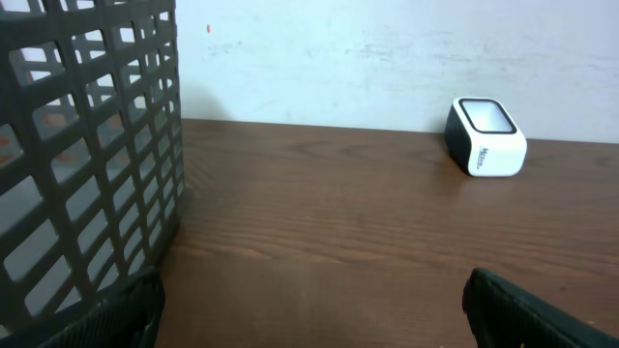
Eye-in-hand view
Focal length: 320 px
fingertips to the large grey plastic basket at (x=87, y=145) along approach axis ... 8.8 centimeters
wrist frame vert delta from the tool axis to the large grey plastic basket at (x=87, y=145) ... up 1.2 centimeters
the large grey plastic basket at (x=87, y=145) offset left or right of the gripper ... left 12.1 centimeters
